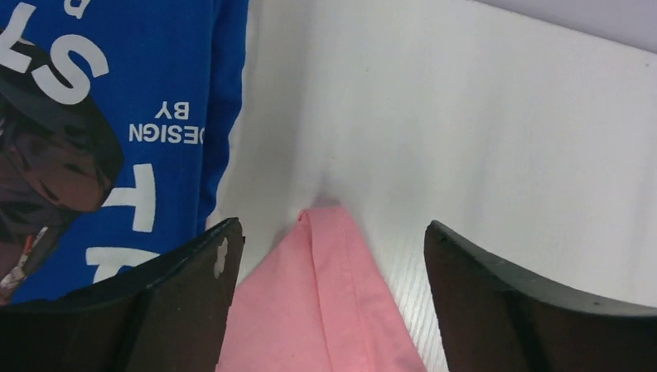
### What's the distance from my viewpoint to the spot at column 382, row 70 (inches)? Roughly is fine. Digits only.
9

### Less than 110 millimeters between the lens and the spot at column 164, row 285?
yep

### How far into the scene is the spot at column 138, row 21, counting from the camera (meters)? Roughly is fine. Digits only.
0.15

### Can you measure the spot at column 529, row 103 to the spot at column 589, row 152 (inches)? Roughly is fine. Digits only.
2

